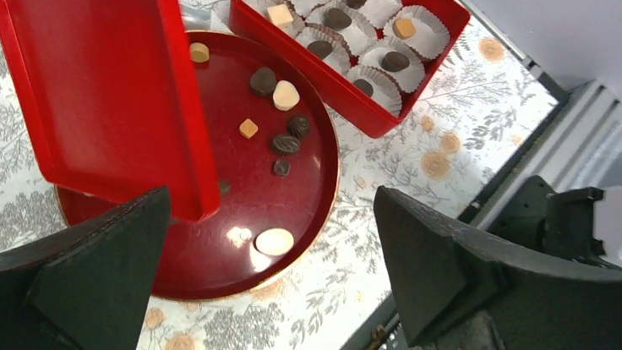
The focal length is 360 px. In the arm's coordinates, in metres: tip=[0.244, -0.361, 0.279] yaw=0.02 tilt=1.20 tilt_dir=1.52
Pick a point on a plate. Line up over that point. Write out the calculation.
Plate: pixel (256, 199)
Going straight down, the gripper lands at: (230, 243)
Offset right in the picture ≈ 0.028 m
Offset up in the picture ≈ 0.049 m
Picture right, in the arm's axes = (cos(yaw), sin(yaw)) = (cos(0.02), sin(0.02)) = (1.000, 0.020)
Picture up, in the arm's axes = (-sin(yaw), cos(yaw)) = (-0.020, 1.000)
Move = offset right × picture right + offset up × picture up = 0.028 × (1.000, 0.020) + 0.049 × (-0.020, 1.000) = (0.027, 0.050) m
Goal = tip + move = (0.244, -0.361) + (0.027, 0.050) = (0.271, -0.311) m
Distance to move = √(0.027² + 0.050²) = 0.057 m
Lined up before the move (within 0.02 m)? 0.057 ≥ 0.02, so no
